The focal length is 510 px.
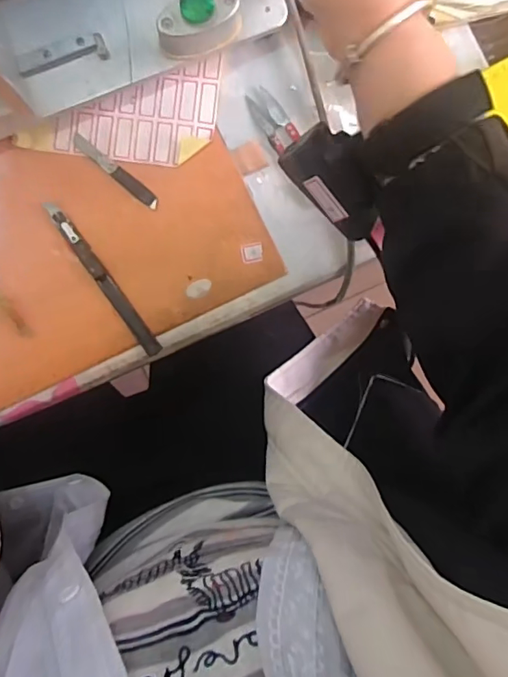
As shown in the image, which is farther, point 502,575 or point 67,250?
point 67,250

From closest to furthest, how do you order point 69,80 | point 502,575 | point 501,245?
point 502,575
point 501,245
point 69,80

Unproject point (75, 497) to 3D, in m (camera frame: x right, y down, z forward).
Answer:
(-0.147, 0.131, 0.421)

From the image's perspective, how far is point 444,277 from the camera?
0.272 meters

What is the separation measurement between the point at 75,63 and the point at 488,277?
319 millimetres

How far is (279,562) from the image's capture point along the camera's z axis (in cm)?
27.0

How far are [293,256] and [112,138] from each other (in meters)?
0.164

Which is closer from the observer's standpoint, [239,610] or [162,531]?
[239,610]

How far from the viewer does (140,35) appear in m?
0.370

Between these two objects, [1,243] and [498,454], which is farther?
[1,243]

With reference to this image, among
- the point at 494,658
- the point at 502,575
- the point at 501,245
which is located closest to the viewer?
the point at 494,658

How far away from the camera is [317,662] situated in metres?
0.216

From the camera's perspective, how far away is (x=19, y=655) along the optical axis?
26.0 centimetres

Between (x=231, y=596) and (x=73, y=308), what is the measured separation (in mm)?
228

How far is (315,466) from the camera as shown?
0.372 metres

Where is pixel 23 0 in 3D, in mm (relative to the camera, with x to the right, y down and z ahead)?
(-166, -243, 368)

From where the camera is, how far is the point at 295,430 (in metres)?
0.408

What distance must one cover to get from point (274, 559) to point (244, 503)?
13.6cm

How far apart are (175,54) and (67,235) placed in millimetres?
153

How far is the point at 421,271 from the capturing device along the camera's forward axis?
0.284 meters

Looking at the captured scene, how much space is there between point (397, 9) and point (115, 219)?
23.1cm

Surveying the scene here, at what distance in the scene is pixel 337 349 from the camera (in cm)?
53.6

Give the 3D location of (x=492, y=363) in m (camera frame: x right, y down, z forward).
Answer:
(0.120, 0.013, 0.257)
